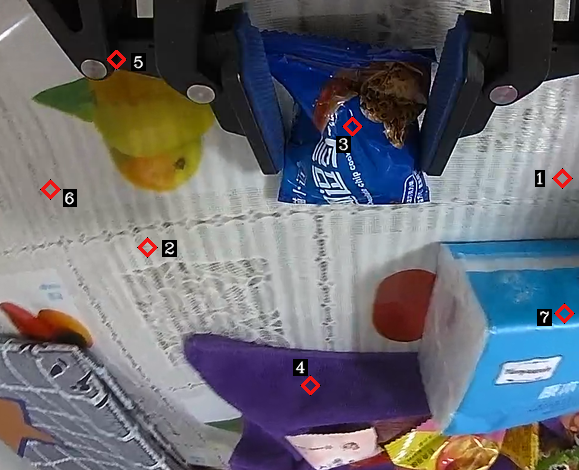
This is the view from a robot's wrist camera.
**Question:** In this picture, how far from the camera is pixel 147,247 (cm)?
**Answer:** 15.8 centimetres.

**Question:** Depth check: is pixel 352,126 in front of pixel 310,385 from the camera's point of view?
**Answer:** Yes.

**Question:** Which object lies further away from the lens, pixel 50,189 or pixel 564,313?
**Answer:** Pixel 50,189.

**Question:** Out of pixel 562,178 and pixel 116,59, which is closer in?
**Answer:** Pixel 116,59.

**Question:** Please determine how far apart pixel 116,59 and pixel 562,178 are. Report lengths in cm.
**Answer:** 16.4 centimetres.

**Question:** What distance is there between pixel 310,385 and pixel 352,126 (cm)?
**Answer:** 13.8 centimetres.

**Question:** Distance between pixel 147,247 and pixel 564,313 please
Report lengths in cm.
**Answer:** 17.1 centimetres.

